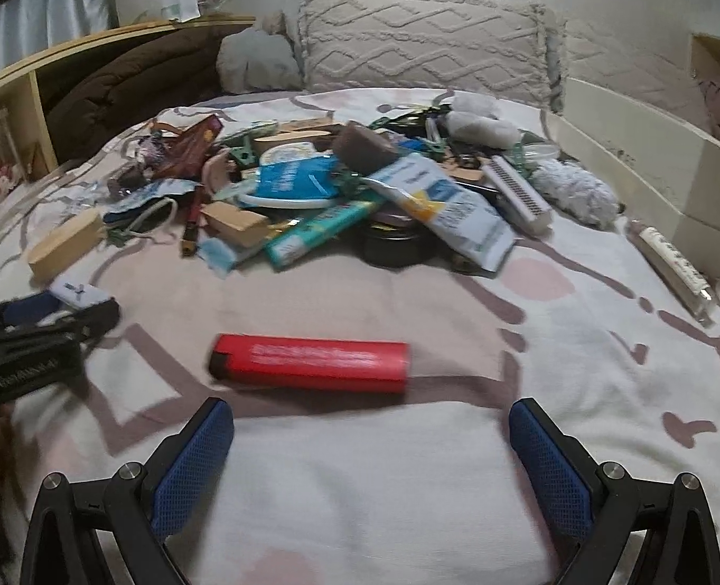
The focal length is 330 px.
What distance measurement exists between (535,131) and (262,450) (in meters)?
0.532

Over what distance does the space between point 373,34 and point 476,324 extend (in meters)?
0.824

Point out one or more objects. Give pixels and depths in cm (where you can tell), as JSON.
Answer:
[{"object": "white lighter", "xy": [78, 293]}, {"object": "cream open box", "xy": [686, 176]}, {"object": "red lighter", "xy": [310, 362], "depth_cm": 11.3}, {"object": "tube", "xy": [672, 271]}]

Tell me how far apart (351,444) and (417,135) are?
336 millimetres

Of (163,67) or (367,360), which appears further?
(163,67)

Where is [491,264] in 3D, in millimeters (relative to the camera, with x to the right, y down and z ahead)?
(70, -15, 164)

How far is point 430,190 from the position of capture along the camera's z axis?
0.183 metres

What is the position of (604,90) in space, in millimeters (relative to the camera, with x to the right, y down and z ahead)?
(270, -234, 234)

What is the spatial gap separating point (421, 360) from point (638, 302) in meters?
0.143

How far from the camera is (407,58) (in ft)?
2.131

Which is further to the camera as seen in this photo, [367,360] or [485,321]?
[485,321]

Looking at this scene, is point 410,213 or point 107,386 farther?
point 410,213

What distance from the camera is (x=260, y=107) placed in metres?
0.512

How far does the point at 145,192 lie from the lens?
23.1cm

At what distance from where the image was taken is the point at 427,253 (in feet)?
0.594

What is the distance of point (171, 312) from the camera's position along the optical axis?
15.0 cm

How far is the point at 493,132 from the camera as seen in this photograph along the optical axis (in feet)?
0.860

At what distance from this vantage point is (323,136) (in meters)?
0.325
